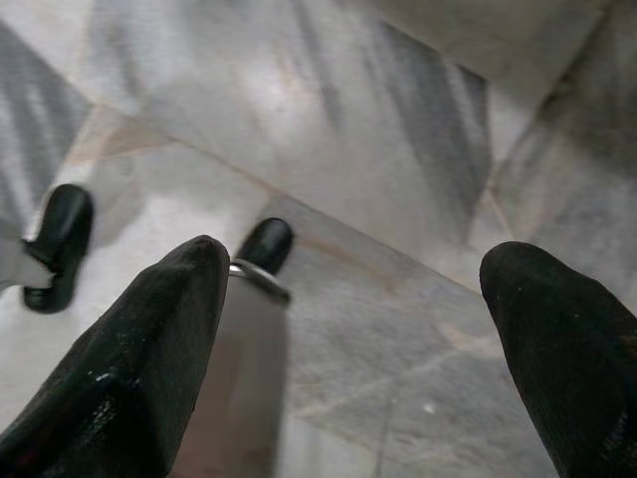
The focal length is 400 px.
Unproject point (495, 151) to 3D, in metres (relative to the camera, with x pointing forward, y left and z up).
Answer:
(0.657, -0.287, 0.135)

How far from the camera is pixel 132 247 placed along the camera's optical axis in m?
0.61

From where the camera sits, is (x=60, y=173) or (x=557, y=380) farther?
(x=60, y=173)

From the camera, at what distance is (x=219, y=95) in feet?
2.02

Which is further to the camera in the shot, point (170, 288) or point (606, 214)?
point (606, 214)

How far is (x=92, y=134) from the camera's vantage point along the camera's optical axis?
603mm

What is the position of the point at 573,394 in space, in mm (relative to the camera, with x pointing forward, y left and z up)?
(67, -42, -26)

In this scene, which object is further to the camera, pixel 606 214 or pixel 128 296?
pixel 606 214

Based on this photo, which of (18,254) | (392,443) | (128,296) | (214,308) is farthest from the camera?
(392,443)

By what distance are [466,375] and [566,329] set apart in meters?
0.67

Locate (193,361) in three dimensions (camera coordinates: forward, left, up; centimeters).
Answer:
(7.8, 2.4, -2.5)

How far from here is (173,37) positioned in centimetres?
60.4

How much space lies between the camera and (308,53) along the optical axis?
0.62 m

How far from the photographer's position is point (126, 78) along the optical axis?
0.60 m

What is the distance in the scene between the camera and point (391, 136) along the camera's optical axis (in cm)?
64.0

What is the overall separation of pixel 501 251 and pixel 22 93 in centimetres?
71.9

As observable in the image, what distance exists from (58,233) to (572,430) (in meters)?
0.65

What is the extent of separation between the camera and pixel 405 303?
66.5 centimetres

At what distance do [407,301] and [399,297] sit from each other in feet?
0.05

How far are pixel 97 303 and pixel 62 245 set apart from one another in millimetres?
99

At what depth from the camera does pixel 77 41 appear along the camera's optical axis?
59.4cm

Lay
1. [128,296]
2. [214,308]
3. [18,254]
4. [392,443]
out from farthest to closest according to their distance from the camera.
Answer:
[392,443]
[18,254]
[214,308]
[128,296]

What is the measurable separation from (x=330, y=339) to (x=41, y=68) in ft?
1.94
